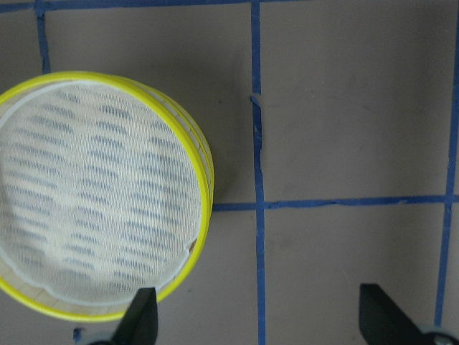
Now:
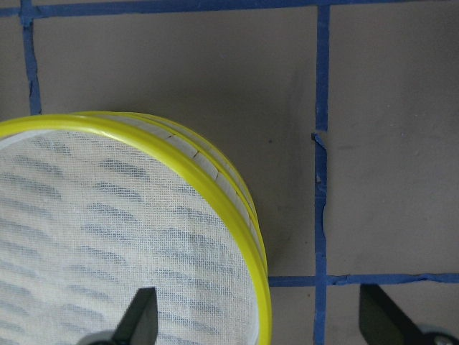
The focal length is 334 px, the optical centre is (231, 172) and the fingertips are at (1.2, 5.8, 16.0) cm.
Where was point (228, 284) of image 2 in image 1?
[185, 189]
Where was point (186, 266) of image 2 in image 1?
[157, 177]
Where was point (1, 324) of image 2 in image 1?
[32, 223]
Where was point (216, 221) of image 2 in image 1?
[176, 145]
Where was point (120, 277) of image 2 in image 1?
[114, 186]
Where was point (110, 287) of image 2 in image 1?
[107, 193]
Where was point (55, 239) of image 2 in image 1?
[69, 161]
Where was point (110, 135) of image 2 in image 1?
[107, 87]
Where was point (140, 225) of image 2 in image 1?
[126, 150]
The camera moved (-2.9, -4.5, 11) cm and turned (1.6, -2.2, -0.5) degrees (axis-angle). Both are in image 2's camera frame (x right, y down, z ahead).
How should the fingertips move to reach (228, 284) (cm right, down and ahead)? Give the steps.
Same point in image 1: (185, 189)
Lens distortion: small
Corrected for the turn = (185, 189) rotated by (-1.6, 2.2, 0.5) degrees = (198, 198)
Disparity in y = 198 − 284 = -86 px
Pixels from centre = 198 − 172 = 26 px
Depth = (focal length × move down − pixels from centre × move ahead) / disparity = (334 × (-4.5) − 26 × 11) / (-86) = (-1503 − 286) / (-86) = -1789 / (-86) = 20.8 cm
Right of the camera = (x − centre x) × depth / focal length = (228 − 231) × 20.8 / 334 = -0.2 cm
Down from the camera = (y − centre y) × depth / focal length = (284 − 172) × 20.8 / 334 = 7.0 cm
From the fingertips = (right, down, depth) − fingertips = (-0.2, 7.0, 20.8) − (1.2, 5.8, 16.0) = (-1.4, 1.2, 4.8) cm
Between the fingers? no
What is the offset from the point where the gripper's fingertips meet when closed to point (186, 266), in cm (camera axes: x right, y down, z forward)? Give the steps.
Same point in image 1: (157, 177)
Lens distortion: small
Corrected for the turn = (157, 177) rotated by (-1.6, 2.2, 0.5) degrees = (170, 186)
Disparity in y = 186 − 266 = -80 px
Pixels from centre = 186 − 172 = 14 px
Depth = (focal length × move down − pixels from centre × move ahead) / disparity = (334 × (-4.5) − 14 × 11) / (-80) = (-1503 − 154) / (-80) = -1657 / (-80) = 20.7 cm
Right of the camera = (x − centre x) × depth / focal length = (186 − 231) × 20.7 / 334 = -2.8 cm
Down from the camera = (y − centre y) × depth / focal length = (266 − 172) × 20.7 / 334 = 5.8 cm
From the fingertips = (right, down, depth) − fingertips = (-2.8, 5.8, 20.7) − (1.2, 5.8, 16.0) = (-4.0, 0.0, 4.7) cm
Between the fingers? no
